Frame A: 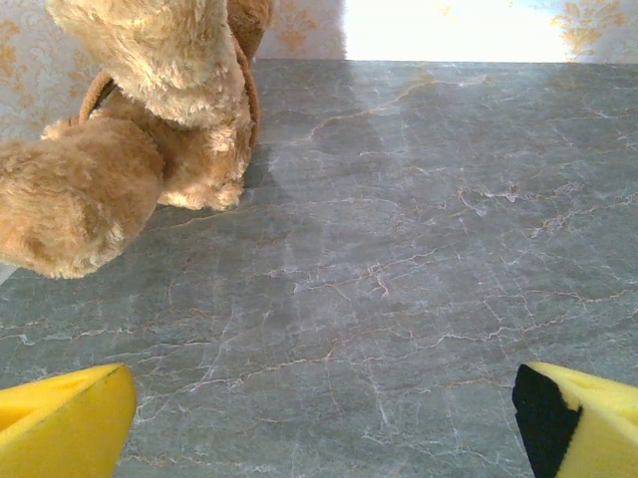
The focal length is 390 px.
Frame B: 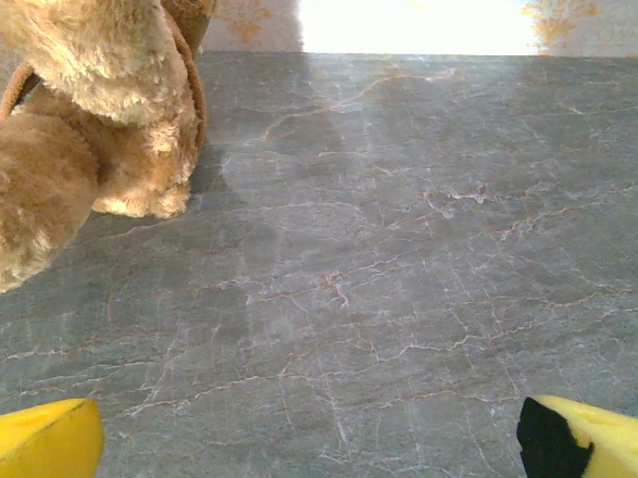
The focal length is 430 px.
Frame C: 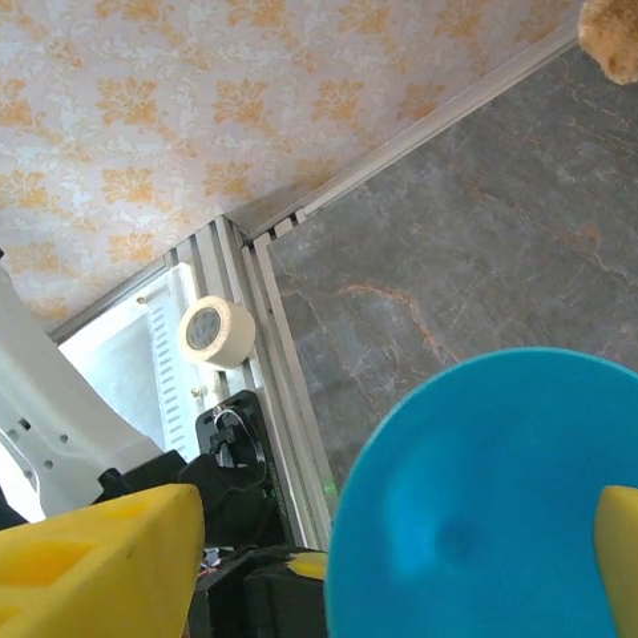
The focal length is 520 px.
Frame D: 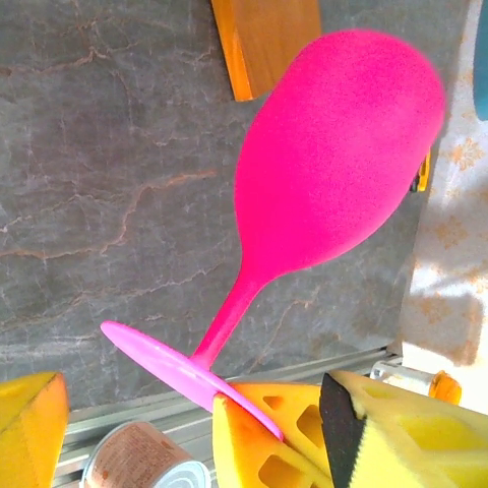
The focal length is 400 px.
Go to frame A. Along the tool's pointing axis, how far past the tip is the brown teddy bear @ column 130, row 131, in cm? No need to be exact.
14 centimeters
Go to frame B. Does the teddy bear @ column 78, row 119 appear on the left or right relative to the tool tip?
Left
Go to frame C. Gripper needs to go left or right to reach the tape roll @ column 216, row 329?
Left
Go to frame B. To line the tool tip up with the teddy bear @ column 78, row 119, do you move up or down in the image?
Up
